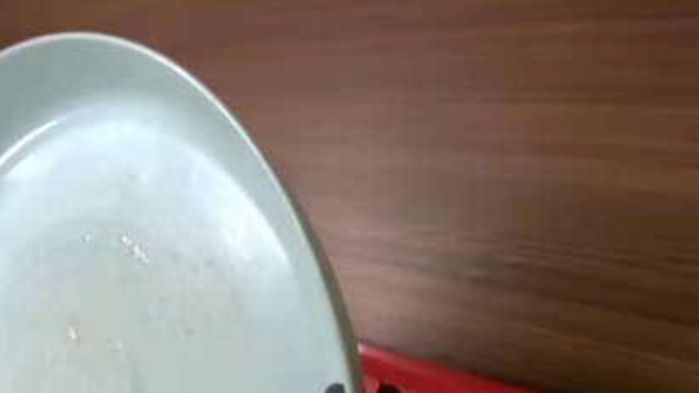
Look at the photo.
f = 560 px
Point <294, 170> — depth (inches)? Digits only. 13.2
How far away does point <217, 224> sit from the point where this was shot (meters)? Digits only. 0.122
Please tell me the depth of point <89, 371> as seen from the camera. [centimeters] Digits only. 13.9
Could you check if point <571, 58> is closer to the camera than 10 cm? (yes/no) No.
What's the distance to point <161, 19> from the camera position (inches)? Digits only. 17.8
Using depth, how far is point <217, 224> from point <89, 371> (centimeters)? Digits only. 5.6
